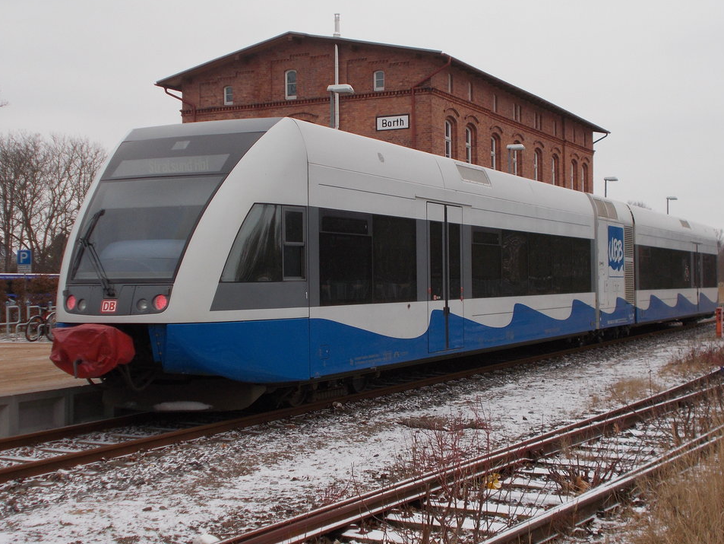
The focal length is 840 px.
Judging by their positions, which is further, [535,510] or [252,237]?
[252,237]

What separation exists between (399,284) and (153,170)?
3440 mm

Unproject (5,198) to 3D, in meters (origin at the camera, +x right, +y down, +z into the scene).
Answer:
(-22.42, -4.64, 52.60)

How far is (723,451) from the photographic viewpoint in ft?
18.5

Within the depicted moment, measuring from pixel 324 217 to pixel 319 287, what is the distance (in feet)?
2.59

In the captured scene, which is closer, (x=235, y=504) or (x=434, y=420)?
(x=235, y=504)

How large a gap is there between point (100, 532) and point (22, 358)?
11.8 m

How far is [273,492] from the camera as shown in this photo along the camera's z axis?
6133 mm

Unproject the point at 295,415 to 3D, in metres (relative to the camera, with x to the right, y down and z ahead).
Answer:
(-0.76, 1.62, 9.46)

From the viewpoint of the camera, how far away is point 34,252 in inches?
2093

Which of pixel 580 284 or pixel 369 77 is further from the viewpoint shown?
pixel 369 77

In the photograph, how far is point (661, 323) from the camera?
25.9 meters

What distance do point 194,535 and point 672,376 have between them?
380 inches

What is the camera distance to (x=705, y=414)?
7.95 m

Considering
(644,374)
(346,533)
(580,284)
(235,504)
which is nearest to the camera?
(346,533)

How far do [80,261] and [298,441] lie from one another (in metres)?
3.00

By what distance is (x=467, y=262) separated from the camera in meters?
12.3

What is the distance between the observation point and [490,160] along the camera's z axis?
40.7 meters

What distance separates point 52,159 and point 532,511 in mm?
55060

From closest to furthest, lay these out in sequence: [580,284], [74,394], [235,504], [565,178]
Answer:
[235,504]
[74,394]
[580,284]
[565,178]

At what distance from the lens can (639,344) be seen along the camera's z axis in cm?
1922

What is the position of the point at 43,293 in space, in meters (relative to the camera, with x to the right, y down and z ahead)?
(-9.60, 0.64, 25.20)

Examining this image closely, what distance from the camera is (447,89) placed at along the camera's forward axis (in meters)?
36.6
